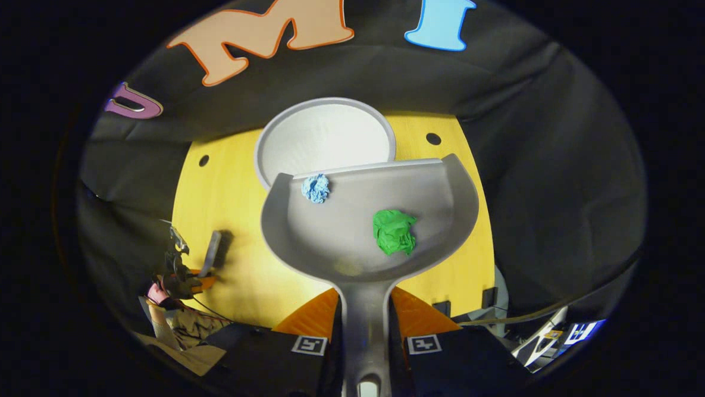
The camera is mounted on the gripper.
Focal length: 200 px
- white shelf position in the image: Not found
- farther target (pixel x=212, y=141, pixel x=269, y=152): pixel x=212, y=141
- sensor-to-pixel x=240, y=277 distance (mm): 440
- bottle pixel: Can't see any bottle
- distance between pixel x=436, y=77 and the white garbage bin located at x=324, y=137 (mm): 396
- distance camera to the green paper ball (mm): 149
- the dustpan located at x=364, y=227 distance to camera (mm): 165
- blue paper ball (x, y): x=316, y=187
